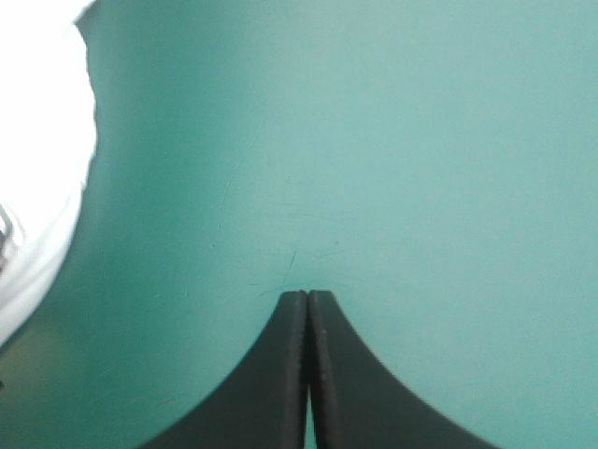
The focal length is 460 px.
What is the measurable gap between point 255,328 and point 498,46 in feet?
1.032

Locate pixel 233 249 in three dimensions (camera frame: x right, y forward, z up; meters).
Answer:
(-0.052, 0.373, -0.037)

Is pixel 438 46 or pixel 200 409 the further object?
pixel 438 46

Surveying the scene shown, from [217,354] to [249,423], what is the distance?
309 millimetres

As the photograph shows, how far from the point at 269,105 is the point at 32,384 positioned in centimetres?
28.7

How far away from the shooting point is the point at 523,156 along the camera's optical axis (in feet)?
1.264

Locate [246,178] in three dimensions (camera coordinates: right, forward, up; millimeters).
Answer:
(-43, 384, 21)

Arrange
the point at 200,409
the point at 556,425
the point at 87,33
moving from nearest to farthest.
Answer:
the point at 200,409, the point at 556,425, the point at 87,33

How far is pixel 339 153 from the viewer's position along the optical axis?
0.388m

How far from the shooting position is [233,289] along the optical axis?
1.201 ft

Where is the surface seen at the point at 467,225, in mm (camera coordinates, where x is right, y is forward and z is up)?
(137, 375, -19)

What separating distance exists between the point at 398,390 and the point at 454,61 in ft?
1.245

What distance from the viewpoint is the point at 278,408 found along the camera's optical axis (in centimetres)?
6.9

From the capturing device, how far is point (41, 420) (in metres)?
0.348

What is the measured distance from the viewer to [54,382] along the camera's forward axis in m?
0.353

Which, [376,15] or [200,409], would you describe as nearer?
[200,409]

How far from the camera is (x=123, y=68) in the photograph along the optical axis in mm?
403

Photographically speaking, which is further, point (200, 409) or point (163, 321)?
point (163, 321)

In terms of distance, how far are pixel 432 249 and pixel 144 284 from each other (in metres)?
0.231

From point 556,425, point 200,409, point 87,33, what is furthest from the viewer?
point 87,33

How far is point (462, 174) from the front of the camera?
38.3cm

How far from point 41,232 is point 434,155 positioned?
31.9cm

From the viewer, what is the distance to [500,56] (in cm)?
40.2
